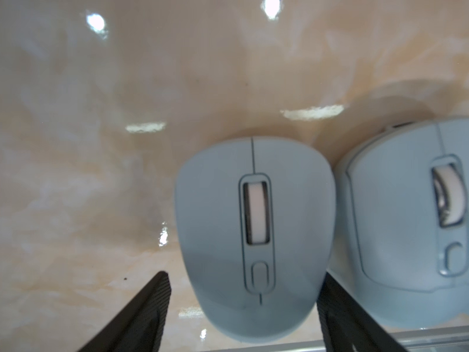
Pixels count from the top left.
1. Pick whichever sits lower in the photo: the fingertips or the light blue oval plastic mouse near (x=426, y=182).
The fingertips.
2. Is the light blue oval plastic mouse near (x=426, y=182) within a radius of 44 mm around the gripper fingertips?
No.
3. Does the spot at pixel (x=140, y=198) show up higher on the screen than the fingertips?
Yes.
